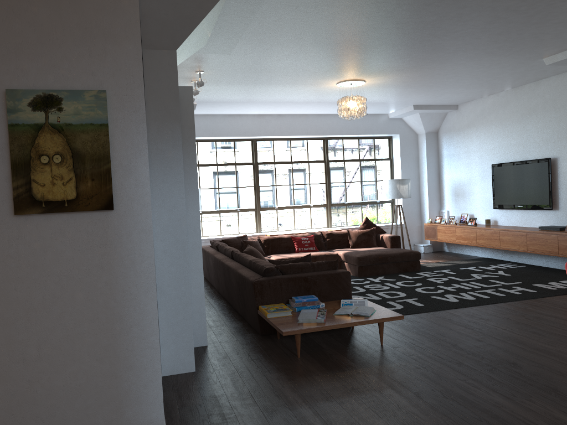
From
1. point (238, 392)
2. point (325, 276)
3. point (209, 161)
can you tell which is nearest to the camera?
point (238, 392)

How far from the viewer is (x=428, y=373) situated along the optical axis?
3.62 meters

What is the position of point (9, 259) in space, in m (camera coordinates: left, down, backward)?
(1.32, 0.23, -2.38)

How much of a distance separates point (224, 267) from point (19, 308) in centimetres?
386

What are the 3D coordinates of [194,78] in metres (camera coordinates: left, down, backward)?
(1.20, -1.79, -6.57)

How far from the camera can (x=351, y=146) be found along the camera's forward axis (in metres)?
10.7

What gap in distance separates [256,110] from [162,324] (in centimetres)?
612

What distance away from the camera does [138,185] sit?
2541 mm

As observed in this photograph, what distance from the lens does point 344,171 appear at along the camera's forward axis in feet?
34.8

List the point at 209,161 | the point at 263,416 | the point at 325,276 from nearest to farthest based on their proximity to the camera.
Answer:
1. the point at 263,416
2. the point at 325,276
3. the point at 209,161

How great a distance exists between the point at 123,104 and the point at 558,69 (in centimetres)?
685

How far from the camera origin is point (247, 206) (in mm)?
9996

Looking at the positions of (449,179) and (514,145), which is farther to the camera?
(449,179)

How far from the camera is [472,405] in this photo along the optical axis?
3.05 meters

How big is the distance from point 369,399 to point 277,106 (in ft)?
21.5

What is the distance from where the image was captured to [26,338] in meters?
2.40

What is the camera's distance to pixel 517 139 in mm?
8336

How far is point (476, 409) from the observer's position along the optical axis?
3.00 metres

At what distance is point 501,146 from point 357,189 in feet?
10.1

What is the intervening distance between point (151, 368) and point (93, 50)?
166 cm

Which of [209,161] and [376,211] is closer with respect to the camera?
[209,161]

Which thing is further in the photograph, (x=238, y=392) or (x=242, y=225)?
(x=242, y=225)

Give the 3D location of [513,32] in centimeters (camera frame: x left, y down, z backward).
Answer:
(-247, -194, -528)
